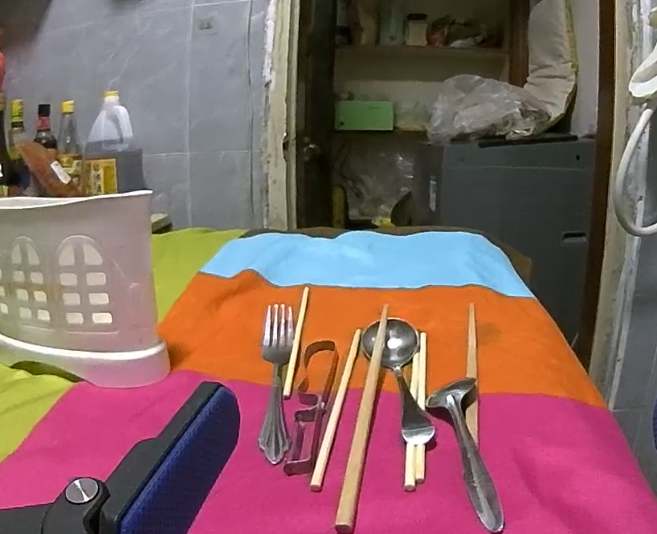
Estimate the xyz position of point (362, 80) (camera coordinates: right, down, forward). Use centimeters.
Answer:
(13.1, -83.6, 211.7)

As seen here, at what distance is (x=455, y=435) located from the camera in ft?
0.822

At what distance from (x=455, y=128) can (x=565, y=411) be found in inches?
47.94

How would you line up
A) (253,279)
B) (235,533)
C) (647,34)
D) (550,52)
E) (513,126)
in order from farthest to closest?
(550,52), (513,126), (647,34), (253,279), (235,533)

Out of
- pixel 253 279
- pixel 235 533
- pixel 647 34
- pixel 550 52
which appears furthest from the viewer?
pixel 550 52

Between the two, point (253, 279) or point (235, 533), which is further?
point (253, 279)

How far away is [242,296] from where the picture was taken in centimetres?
48.2

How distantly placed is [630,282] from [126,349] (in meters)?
0.968

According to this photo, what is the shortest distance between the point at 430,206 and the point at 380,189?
79.1 cm

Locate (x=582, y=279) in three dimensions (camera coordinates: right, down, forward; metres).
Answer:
(0.733, 0.041, 1.300)

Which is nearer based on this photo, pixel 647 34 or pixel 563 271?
pixel 647 34

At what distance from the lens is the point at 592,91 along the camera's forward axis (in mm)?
1329

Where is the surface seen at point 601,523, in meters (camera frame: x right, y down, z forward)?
(0.113, 0.117, 0.171)

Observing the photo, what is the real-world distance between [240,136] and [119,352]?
681 millimetres

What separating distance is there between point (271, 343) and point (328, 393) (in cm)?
9.1

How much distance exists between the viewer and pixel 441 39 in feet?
6.550

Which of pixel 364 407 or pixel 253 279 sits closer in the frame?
pixel 364 407

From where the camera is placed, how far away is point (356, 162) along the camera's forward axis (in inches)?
84.65

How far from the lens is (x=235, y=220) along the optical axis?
976mm

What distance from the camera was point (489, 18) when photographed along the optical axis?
1940mm

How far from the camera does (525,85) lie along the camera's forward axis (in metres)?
1.745

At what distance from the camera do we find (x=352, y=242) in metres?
0.623

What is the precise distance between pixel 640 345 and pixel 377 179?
1.430m
